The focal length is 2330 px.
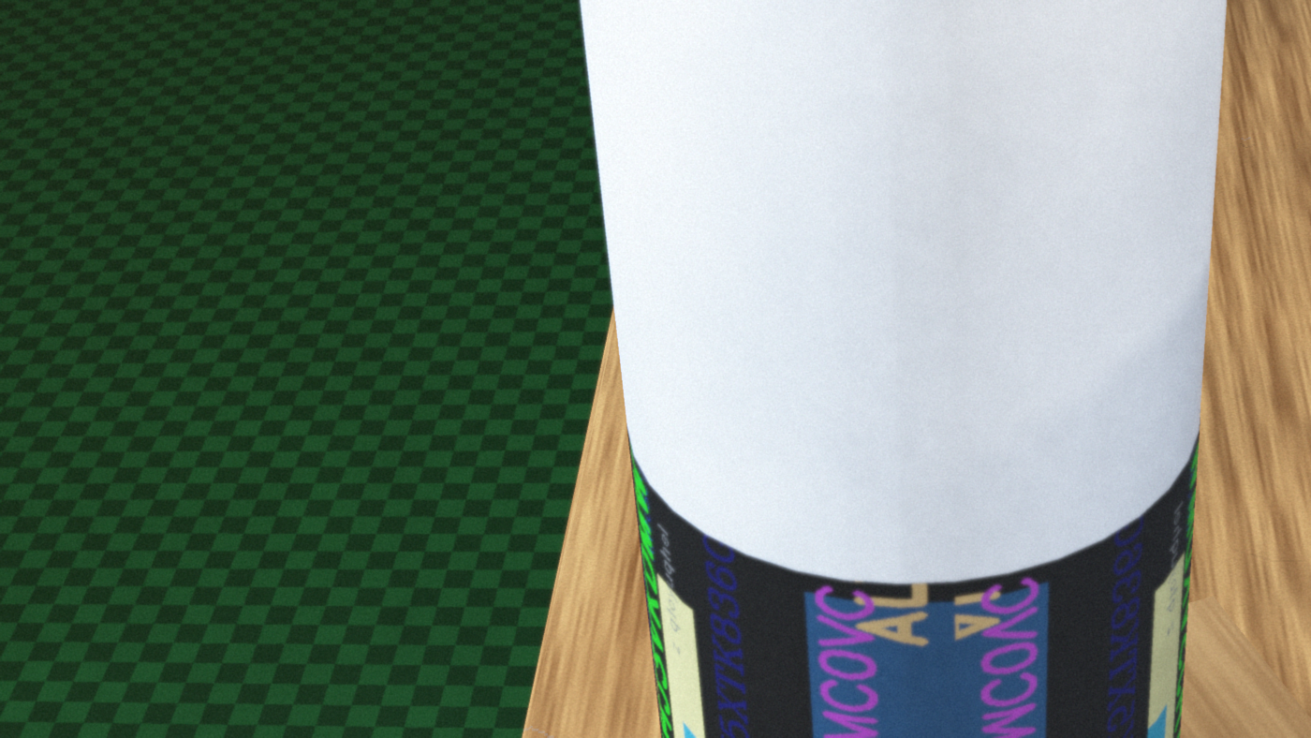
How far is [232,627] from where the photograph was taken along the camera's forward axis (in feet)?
5.73

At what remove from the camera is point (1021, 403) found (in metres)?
0.31

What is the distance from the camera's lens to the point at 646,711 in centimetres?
53.4

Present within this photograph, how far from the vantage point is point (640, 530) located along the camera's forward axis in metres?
0.37

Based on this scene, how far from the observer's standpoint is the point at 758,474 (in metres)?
0.32

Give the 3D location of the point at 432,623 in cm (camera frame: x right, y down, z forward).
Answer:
(-16.6, 18.9, 173.2)

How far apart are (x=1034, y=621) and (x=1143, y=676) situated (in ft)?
0.10

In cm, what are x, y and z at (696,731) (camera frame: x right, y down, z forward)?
(0.6, 5.7, 36.9)

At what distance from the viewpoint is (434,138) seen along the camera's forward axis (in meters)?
2.34

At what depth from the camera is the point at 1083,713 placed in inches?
13.70

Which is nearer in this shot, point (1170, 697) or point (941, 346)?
point (941, 346)

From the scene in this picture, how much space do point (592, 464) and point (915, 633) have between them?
0.29m

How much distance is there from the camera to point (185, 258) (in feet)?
7.18

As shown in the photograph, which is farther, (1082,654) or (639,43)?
(1082,654)

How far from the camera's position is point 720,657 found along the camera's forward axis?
1.154 ft

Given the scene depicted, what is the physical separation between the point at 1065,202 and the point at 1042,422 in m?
0.03

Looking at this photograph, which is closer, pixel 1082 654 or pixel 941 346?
pixel 941 346

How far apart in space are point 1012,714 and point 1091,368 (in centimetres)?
5.9

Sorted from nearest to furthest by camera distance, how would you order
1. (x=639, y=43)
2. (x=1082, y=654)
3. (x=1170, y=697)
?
(x=639, y=43) < (x=1082, y=654) < (x=1170, y=697)

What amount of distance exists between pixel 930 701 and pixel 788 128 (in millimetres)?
96

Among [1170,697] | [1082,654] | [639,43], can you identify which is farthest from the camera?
[1170,697]

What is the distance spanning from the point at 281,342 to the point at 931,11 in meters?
1.81

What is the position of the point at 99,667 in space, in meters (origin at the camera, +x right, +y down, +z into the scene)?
(-0.410, 0.220, 1.722)
